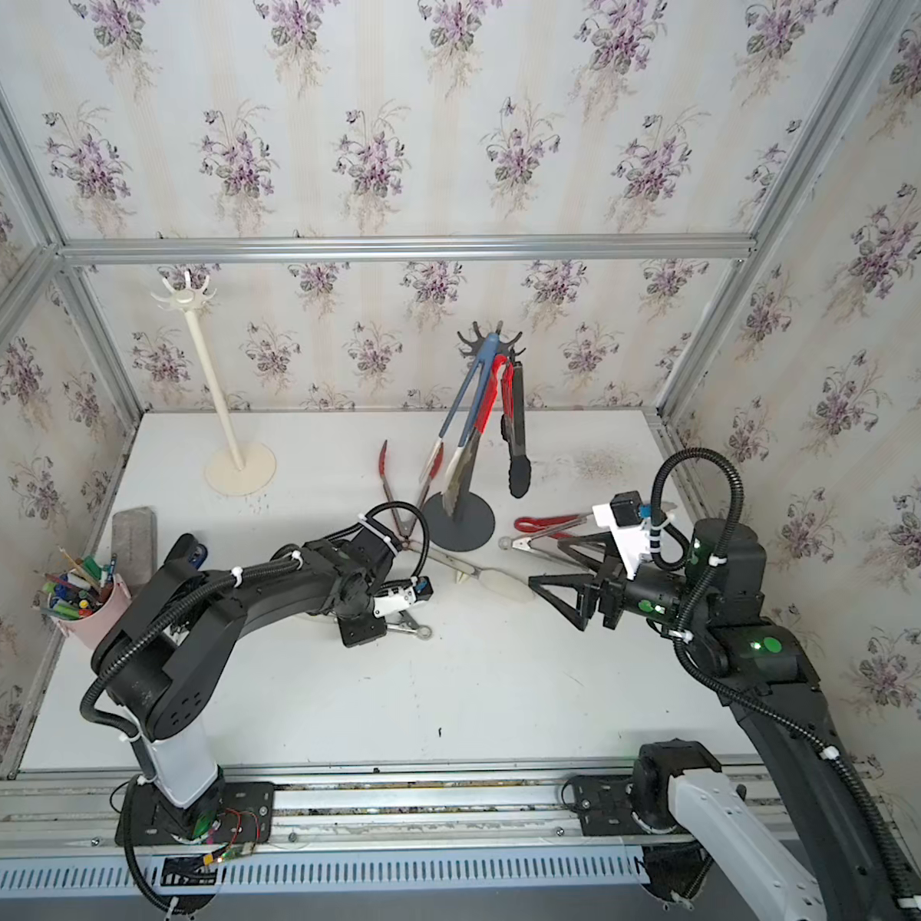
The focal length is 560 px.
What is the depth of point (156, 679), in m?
0.468
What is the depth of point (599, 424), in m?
1.242
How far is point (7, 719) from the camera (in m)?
0.843
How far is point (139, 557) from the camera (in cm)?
96.8
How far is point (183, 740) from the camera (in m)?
0.542
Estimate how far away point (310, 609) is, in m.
0.626
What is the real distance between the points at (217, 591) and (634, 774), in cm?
56.6
